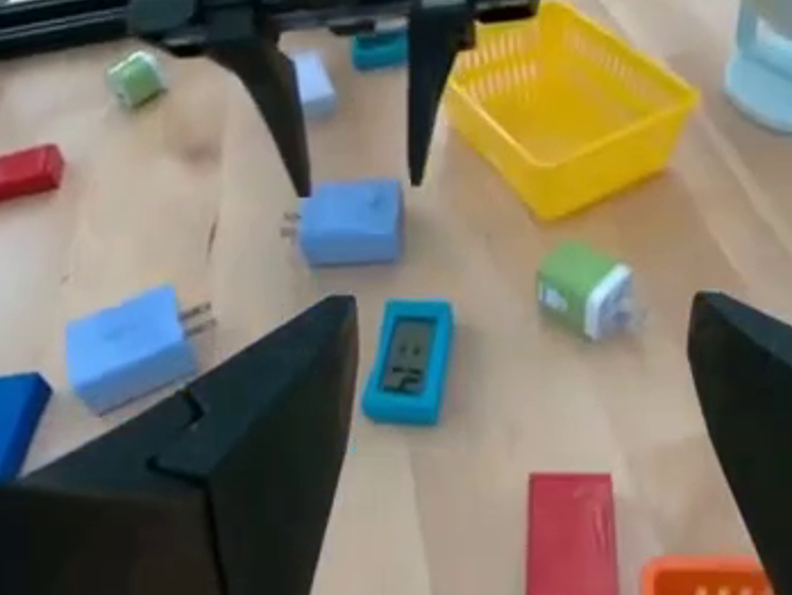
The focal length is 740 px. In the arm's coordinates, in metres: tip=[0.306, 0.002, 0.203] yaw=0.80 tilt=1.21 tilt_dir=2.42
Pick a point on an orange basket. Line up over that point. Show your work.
Orange basket: at (709, 584)
Going straight down, the gripper lands: below the picture
Offset right in the picture ≈ 0.053 m
Offset up in the picture ≈ 0.033 m
Picture right, in the arm's axes = (cos(yaw), sin(yaw)) = (cos(0.80), sin(0.80)) = (0.697, 0.717)
Picture up, in the arm's axes = (-sin(yaw), cos(yaw)) = (-0.717, 0.697)
Move = offset right × picture right + offset up × picture up = 0.053 × (0.697, 0.717) + 0.033 × (-0.717, 0.697) = (0.013, 0.061) m
Goal = tip + move = (0.306, 0.002) + (0.013, 0.061) = (0.319, 0.063) m
Length of the move = √(0.013² + 0.061²) = 0.062 m
Already lined up (within 0.02 m)? 0.062 ≥ 0.02, so no
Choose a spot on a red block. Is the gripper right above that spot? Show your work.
Red block: at (573, 512)
Going straight down, the gripper lands: below the picture
Offset right in the picture ≈ 0.009 m
Offset up in the picture ≈ 0.069 m
Picture right, in the arm's axes = (cos(yaw), sin(yaw)) = (cos(0.80), sin(0.80)) = (0.697, 0.717)
Picture up, in the arm's axes = (-sin(yaw), cos(yaw)) = (-0.717, 0.697)
Move = offset right × picture right + offset up × picture up = 0.009 × (0.697, 0.717) + 0.069 × (-0.717, 0.697) = (-0.043, 0.055) m
Goal = tip + move = (0.306, 0.002) + (-0.043, 0.055) = (0.263, 0.057) m
Length of the move = √((-0.043)² + 0.055²) = 0.070 m
Lined up (within 0.02 m)? 0.070 ≥ 0.02, so no
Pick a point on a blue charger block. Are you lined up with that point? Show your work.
Blue charger block: at (130, 353)
Going straight down, the gripper lands: below the picture
Offset right in the picture ≈ -0.197 m
Offset up in the picture ≈ 0.151 m
Picture right, in the arm's axes = (cos(yaw), sin(yaw)) = (cos(0.80), sin(0.80)) = (0.697, 0.717)
Picture up, in the arm's axes = (-sin(yaw), cos(yaw)) = (-0.717, 0.697)
Move = offset right × picture right + offset up × picture up = -0.197 × (0.697, 0.717) + 0.151 × (-0.717, 0.697) = (-0.246, -0.036) m
Goal = tip + move = (0.306, 0.002) + (-0.246, -0.036) = (0.060, -0.034) m
Length of the move = √((-0.246)² + (-0.036)²) = 0.249 m
Lined up (within 0.02 m)? 0.249 ≥ 0.02, so no
